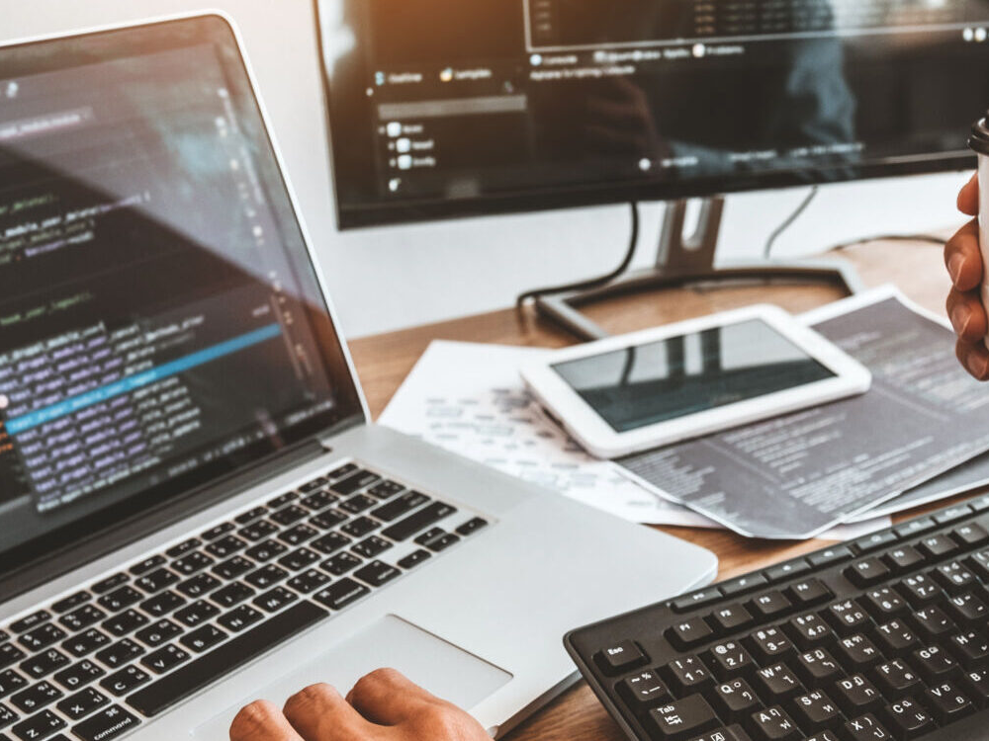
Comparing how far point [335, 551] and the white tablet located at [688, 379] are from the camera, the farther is the white tablet located at [688, 379].
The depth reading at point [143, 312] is 32.2 inches.
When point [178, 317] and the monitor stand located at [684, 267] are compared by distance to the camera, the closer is point [178, 317].
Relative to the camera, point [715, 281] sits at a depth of 48.0 inches.
